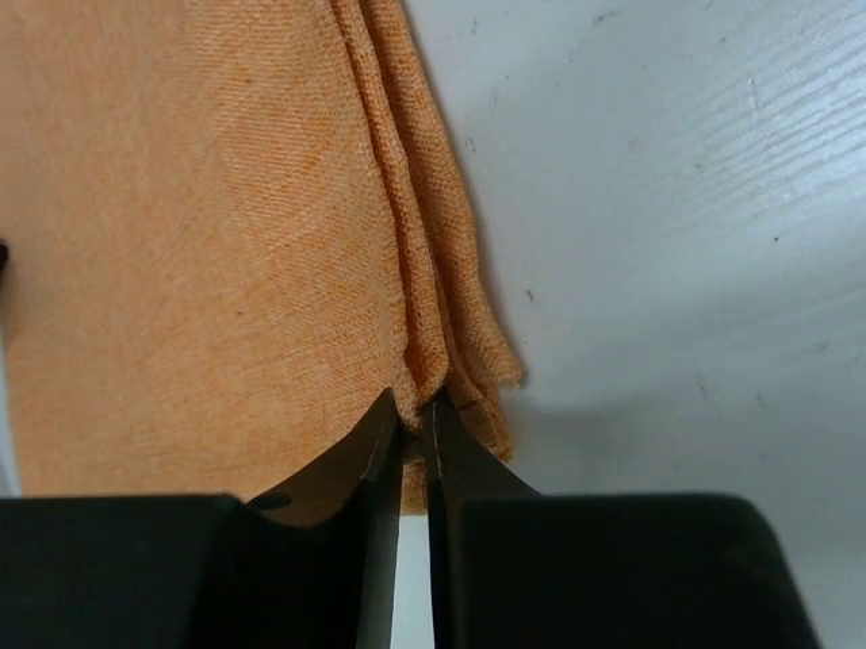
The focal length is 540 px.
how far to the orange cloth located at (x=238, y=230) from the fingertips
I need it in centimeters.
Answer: 10.6
